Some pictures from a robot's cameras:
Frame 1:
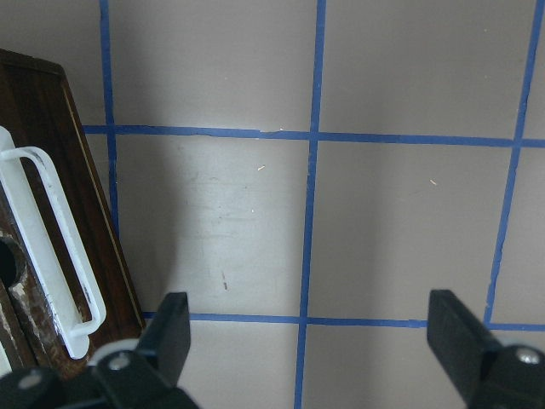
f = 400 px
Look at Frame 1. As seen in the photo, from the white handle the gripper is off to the right.
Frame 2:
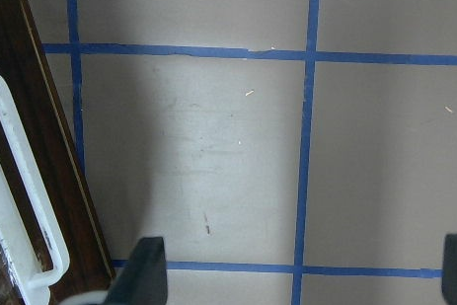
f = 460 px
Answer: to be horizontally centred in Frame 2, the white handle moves right.
